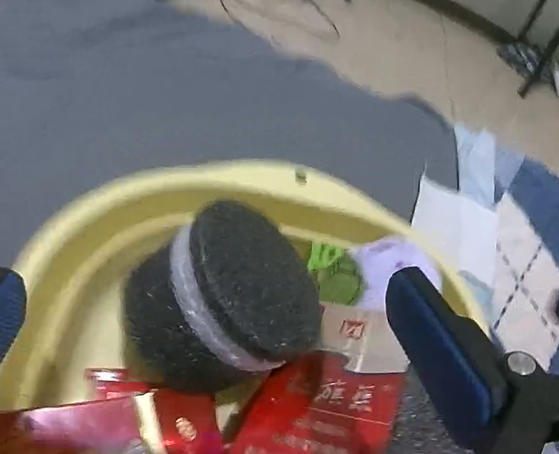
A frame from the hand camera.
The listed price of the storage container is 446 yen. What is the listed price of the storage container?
446 yen
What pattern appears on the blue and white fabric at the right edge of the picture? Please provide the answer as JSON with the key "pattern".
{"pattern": "diamond-shaped checks with dashed lines"}
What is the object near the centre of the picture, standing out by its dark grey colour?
It is a soft toy shaped like a sandwich cookie, with two dark grey layers and a pale band between them.
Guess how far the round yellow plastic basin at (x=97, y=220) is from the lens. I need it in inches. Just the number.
8.1
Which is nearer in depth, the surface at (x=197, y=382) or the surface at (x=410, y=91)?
surface at (x=197, y=382)
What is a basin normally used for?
Holding water or items for washing
